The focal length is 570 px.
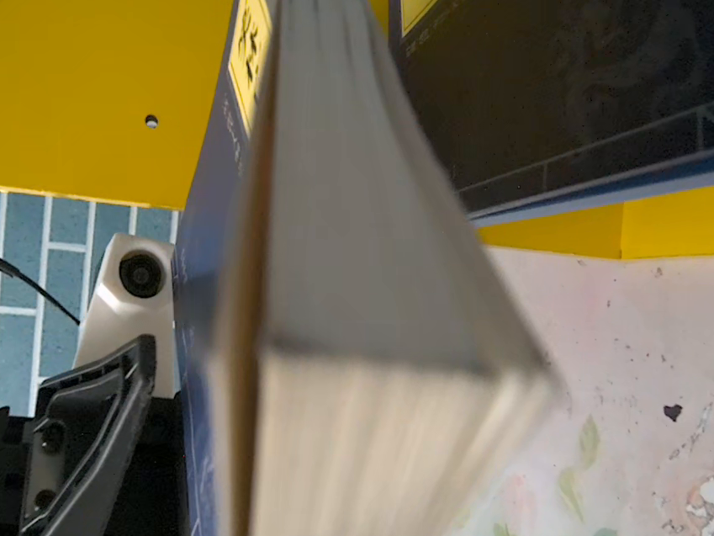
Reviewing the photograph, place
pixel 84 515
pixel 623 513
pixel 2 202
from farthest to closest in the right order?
pixel 2 202 → pixel 623 513 → pixel 84 515

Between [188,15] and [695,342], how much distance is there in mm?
287

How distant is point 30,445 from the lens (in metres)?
0.159

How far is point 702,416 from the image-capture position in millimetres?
301

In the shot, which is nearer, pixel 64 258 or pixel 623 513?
pixel 623 513

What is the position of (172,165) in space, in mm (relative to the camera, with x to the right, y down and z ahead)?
(-87, -45, 259)

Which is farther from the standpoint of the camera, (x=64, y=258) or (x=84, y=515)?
(x=64, y=258)

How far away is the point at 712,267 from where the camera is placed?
0.305 meters

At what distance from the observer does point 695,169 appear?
13.9 centimetres

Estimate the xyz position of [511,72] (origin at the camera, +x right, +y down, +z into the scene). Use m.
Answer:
(0.048, -0.059, 0.195)

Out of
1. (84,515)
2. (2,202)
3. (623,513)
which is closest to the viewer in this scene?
(84,515)

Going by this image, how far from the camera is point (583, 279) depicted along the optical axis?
1.255ft

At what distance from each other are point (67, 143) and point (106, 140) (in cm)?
1.7

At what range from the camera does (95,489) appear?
0.136 metres

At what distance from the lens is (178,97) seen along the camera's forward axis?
0.260 m

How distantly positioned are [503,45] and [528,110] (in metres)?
0.027

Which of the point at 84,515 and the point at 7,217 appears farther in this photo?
the point at 7,217

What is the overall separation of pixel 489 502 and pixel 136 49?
0.383m

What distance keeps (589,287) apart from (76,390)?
311 mm

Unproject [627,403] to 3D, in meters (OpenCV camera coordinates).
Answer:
(0.147, 0.071, 0.343)

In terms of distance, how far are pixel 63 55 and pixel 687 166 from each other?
0.782ft

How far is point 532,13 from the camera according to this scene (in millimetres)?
185

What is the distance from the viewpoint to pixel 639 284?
1.127ft
